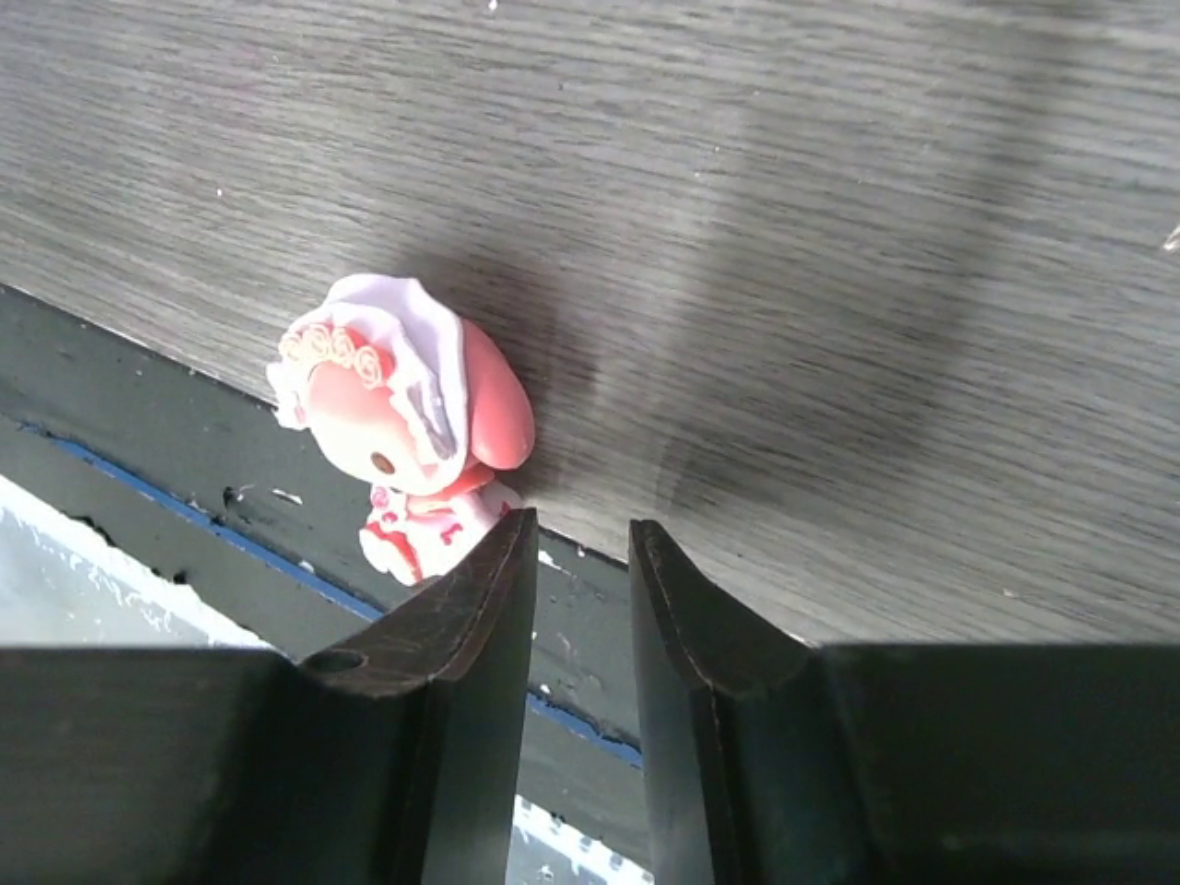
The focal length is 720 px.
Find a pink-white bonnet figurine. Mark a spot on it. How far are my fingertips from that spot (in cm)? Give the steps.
Where the fingertips would meet: pixel (579, 528), depth ≈ 14.9 cm
Pink-white bonnet figurine: pixel (408, 397), depth ≈ 12.3 cm
Forward = object depth - fingertip depth = 12.3 - 14.9 = -2.6 cm
Right of the fingertips ≈ -2.9 cm
Down from the fingertips ≈ -2.5 cm
Total distance = √(forward² + right² + down²) = √((-2.6)² + (-2.9)² + (-2.5)²) = 4.6 cm
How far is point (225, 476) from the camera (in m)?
0.234
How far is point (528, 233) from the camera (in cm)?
14.0
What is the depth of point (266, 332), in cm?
19.2
